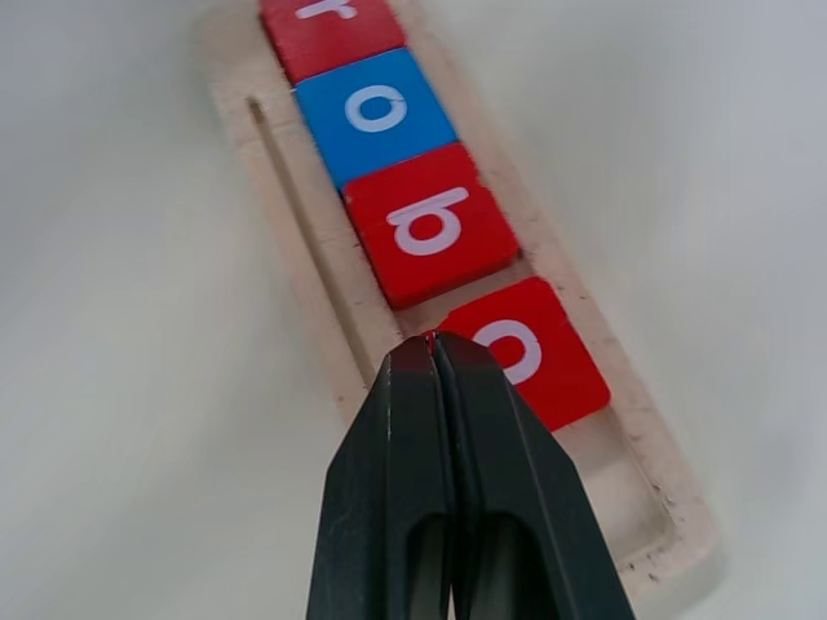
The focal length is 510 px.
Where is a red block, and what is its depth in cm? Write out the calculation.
Position in the image: (434, 233)
Endpoints: (365, 250), (493, 197)
Size in the image = √((493 − 365)² + (250 − 197)²) = 139 px
Actual size ≈ 3.2 cm
Distance from the camera = focal length × actual size ÷ size in the image = 510 × 3.2 ÷ 139 = 11.7 cm
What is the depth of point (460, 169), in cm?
12.0
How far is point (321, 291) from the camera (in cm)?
11.8
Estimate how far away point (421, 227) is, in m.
0.115
